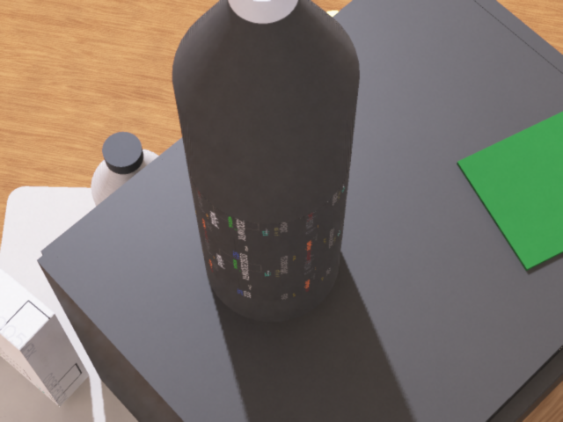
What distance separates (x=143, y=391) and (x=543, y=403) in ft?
1.038

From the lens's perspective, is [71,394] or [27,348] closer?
[27,348]

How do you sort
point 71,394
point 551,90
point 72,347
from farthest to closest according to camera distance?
point 71,394 → point 72,347 → point 551,90

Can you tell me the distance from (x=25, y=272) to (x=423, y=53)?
0.439 meters

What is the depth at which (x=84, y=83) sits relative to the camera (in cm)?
207.3

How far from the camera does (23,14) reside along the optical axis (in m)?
2.136

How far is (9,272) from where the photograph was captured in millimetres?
1043

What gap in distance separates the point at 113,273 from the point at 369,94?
21.7cm

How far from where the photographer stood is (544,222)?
75.3 cm

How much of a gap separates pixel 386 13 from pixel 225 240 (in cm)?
27.6

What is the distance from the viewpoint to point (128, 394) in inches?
34.57

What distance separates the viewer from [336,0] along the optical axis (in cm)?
214.5

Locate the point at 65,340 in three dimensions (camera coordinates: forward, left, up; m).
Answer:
(0.905, 0.171, -0.103)

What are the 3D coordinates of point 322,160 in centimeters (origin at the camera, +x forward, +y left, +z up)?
(54.2, -1.9, 2.4)

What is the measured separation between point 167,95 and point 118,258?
4.395ft

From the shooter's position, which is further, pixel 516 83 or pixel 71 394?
pixel 71 394

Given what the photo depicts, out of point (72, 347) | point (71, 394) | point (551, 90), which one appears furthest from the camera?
point (71, 394)

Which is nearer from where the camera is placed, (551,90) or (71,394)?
(551,90)

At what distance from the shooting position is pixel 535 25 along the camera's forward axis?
2119 millimetres

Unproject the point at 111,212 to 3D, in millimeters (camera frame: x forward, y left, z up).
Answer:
(762, 113, -1)

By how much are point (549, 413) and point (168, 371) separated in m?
0.327

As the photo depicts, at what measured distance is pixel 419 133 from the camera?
2.575 feet

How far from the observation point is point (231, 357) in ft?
2.361
